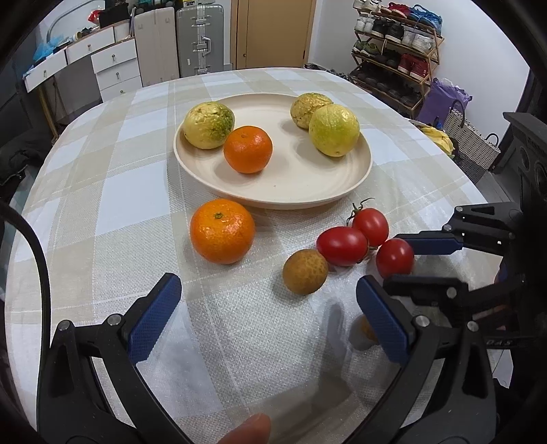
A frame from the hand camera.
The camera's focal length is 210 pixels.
**Which one is physically more compact, the orange at (221, 225) or the small brown fruit at (306, 268)?**
the small brown fruit

**Centring the shoe rack at (424, 88) horizontally in the frame: does it need to travel right or left?**
left

**Looking at the picture, would you say the small brown fruit at (306, 268) is left or right of the shoe rack at (424, 88)?**
left

